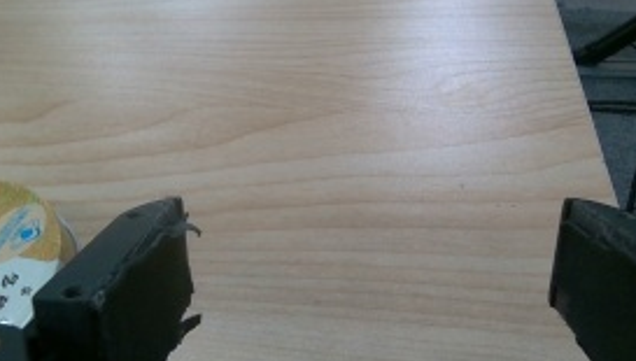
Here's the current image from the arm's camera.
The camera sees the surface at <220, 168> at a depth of 17 centimetres.
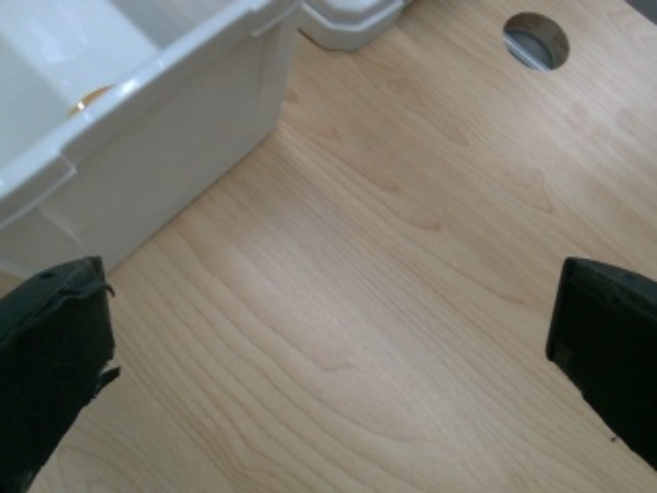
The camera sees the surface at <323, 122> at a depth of 28 centimetres.
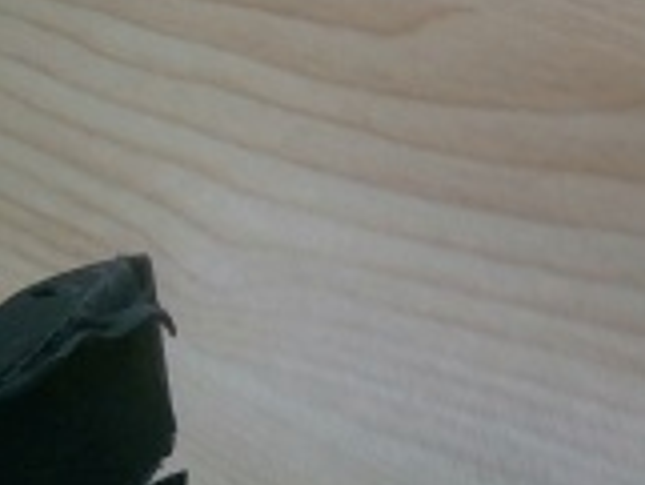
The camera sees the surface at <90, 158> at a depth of 17 centimetres.
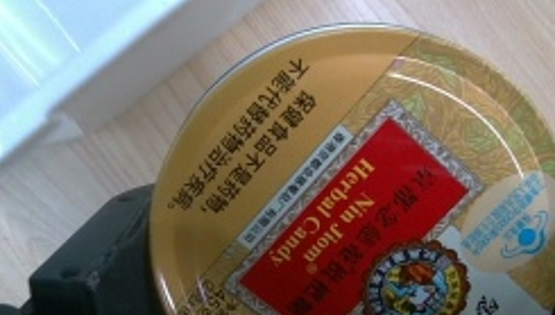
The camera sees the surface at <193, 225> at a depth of 8 centimetres.
